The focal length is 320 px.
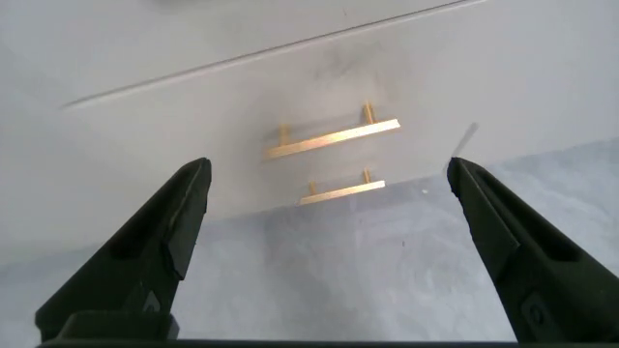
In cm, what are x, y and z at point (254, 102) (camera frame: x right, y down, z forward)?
(-5.0, -6.6, 30.1)

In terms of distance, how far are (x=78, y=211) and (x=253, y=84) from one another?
16.82 inches

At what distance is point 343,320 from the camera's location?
690 millimetres

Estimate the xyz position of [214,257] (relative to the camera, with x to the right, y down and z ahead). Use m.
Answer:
(-0.235, 0.218, 0.796)

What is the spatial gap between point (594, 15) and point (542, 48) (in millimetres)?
41

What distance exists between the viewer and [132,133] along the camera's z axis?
31.7 cm

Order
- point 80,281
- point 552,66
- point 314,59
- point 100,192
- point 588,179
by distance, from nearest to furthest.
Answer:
point 80,281 → point 314,59 → point 552,66 → point 100,192 → point 588,179

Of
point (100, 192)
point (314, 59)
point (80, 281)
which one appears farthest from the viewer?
point (100, 192)

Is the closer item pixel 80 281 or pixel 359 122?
pixel 80 281

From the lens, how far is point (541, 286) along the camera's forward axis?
0.075m

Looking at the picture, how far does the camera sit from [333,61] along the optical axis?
0.266 m

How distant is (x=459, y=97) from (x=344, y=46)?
18.3 centimetres

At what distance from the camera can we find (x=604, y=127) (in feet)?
1.816

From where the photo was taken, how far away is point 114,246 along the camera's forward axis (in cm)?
7.7

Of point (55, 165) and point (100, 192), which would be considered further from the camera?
point (100, 192)

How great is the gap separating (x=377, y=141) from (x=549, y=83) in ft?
0.698

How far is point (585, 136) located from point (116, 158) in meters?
0.777

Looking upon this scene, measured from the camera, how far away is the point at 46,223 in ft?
1.826

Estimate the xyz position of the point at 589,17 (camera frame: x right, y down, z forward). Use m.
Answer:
(0.248, -0.135, 0.273)

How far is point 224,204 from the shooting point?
597 millimetres

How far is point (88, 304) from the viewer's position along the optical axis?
0.211 feet

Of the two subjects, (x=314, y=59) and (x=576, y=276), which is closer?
(x=576, y=276)

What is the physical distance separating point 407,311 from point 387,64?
0.571 m
